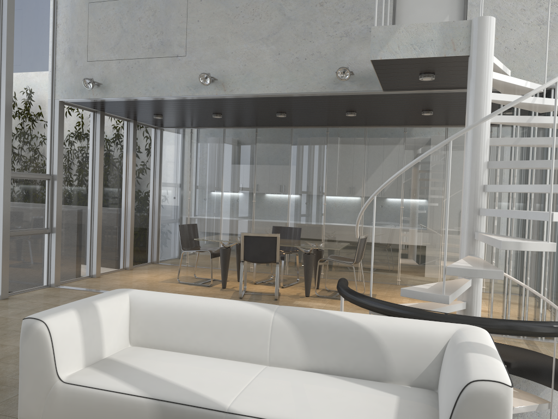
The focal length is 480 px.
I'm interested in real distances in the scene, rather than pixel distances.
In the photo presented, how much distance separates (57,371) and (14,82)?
493 centimetres

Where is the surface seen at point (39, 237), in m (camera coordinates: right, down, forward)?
(-3.38, 0.40, 6.82)

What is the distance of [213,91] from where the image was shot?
619 centimetres

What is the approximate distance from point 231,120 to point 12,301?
430 centimetres

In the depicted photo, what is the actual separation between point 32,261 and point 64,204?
973 millimetres

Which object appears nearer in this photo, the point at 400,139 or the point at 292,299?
the point at 292,299

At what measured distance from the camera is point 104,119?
7.88m

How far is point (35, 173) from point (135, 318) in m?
4.29

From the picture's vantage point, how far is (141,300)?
338 centimetres

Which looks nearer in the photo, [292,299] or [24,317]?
[24,317]

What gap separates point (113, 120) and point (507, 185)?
655 cm

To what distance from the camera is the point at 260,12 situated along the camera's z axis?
236 inches

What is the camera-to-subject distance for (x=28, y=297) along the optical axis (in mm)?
6318

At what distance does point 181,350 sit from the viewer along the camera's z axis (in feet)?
10.6

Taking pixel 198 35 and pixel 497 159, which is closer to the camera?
pixel 497 159

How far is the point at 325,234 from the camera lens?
8.57m

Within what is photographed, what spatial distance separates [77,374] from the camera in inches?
109

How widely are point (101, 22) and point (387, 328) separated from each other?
5905 mm

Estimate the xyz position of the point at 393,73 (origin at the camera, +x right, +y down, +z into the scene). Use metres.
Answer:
(1.14, -1.35, 4.79)

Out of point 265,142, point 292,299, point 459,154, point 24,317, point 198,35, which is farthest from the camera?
point 265,142

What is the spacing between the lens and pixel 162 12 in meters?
6.39

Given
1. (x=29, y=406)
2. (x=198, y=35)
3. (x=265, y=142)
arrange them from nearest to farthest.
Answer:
(x=29, y=406)
(x=198, y=35)
(x=265, y=142)

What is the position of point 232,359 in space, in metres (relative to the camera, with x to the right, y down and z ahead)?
(-0.30, 0.97, 3.13)
